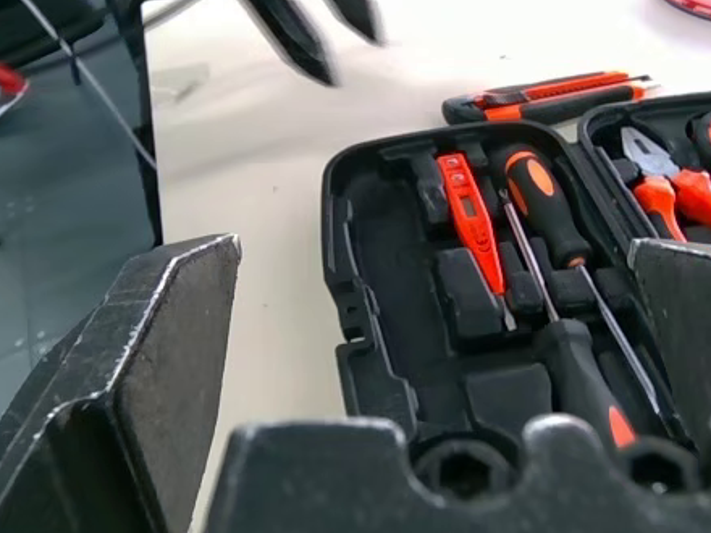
Looking at the spot at pixel (396, 401) and the spot at pixel (151, 304), what sits nearer the lens is the spot at pixel (151, 304).
Measured from the camera, the spot at pixel (109, 330) is 68 millimetres away.
In this image, the depth of the spot at pixel (336, 335) is roughly 291 millimetres.
The distance between the lens and the spot at pixel (328, 356) is 284 millimetres.
